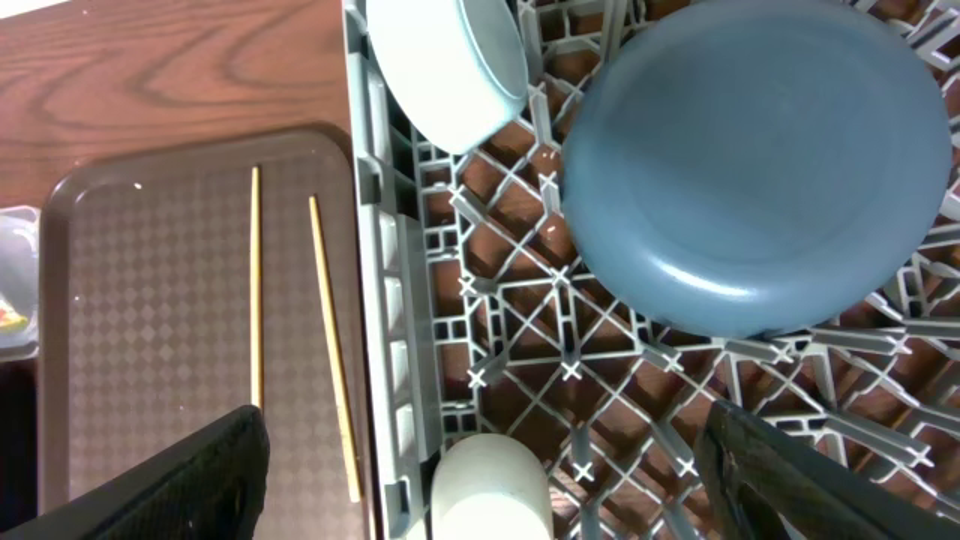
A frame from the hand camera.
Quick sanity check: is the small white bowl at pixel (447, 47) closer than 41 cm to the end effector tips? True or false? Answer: True
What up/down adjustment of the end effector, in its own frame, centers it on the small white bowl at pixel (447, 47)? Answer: 7.1 cm up
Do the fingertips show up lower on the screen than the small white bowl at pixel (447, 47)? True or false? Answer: True
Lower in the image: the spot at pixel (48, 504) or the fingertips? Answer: The spot at pixel (48, 504)
